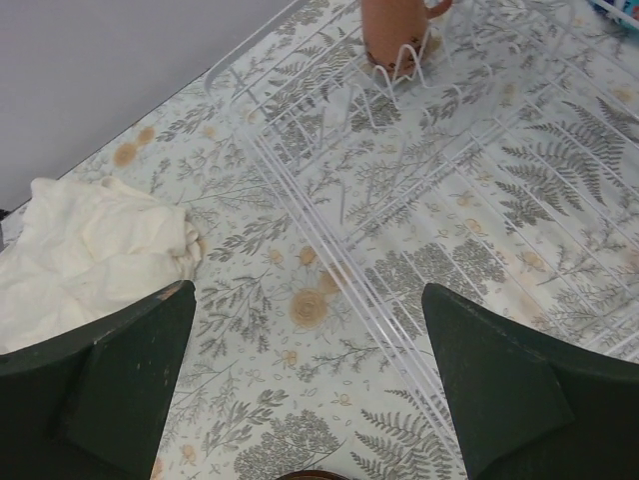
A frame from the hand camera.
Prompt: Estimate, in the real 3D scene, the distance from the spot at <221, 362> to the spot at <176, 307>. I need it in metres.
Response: 0.308 m

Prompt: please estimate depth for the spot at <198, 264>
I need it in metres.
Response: 0.459 m

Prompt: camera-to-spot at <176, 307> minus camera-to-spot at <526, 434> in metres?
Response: 0.053 m

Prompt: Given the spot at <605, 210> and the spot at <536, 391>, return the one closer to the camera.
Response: the spot at <536, 391>

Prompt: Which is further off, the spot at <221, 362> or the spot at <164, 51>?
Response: the spot at <164, 51>

